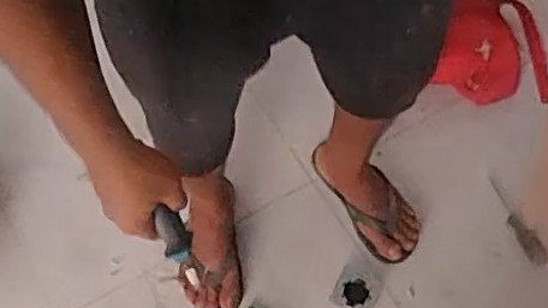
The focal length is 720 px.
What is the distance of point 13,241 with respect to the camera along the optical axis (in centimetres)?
138.3

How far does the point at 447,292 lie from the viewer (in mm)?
1296

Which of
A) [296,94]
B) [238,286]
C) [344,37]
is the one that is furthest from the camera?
[296,94]

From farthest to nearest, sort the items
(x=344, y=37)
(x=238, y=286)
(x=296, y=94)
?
(x=296, y=94)
(x=238, y=286)
(x=344, y=37)

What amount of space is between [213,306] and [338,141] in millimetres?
351

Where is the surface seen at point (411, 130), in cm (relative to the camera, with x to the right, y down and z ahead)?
(26.6, -4.5, 144.0)

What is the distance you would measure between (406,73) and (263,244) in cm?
41.3

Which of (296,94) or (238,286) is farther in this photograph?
(296,94)

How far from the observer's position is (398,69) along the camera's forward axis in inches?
41.87

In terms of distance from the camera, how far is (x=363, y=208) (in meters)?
1.26

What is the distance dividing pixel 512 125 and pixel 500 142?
4.5 centimetres

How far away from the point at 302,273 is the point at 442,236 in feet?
0.89

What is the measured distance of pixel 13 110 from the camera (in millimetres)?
1453

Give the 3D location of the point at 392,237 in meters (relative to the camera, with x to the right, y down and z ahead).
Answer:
(0.206, 0.146, 1.286)

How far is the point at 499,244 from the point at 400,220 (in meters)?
0.19

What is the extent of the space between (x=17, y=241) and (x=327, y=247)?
1.981 ft

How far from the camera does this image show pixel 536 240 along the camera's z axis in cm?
134.3

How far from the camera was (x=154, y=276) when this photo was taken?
1300 mm

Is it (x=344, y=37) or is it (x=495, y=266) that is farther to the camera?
(x=495, y=266)

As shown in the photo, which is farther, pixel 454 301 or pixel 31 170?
pixel 31 170

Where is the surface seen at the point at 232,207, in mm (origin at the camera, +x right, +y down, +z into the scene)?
(-74, 95, 1284)

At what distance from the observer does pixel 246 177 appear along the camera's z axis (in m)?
1.31

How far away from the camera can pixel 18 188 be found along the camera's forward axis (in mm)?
1411
